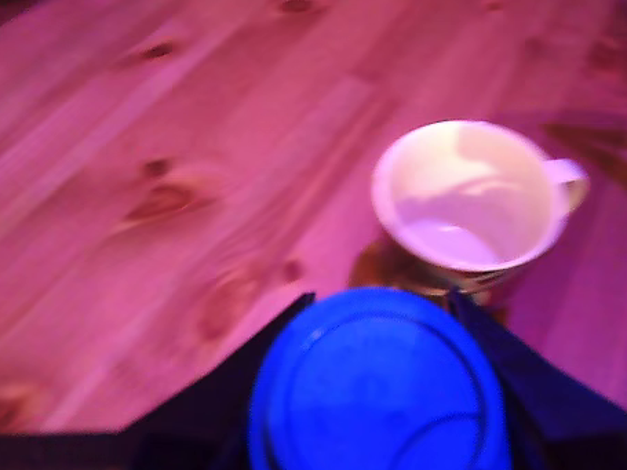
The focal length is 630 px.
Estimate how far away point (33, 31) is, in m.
0.445
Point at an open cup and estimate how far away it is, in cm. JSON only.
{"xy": [477, 197], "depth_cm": 32.3}
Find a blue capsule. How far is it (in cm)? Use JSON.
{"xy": [378, 396], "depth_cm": 8.0}
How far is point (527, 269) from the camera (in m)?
0.340
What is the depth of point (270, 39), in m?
0.452
